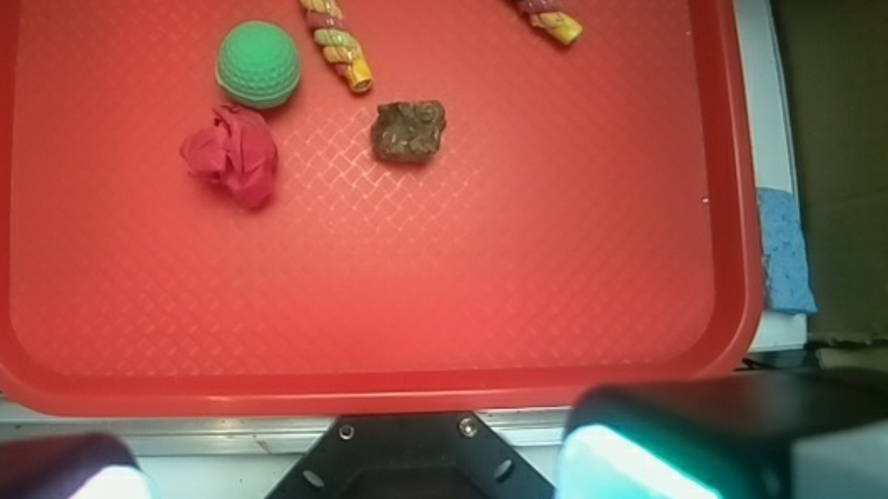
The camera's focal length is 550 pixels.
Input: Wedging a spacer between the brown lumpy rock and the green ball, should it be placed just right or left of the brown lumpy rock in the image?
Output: left
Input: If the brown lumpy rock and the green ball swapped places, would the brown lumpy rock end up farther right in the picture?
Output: no
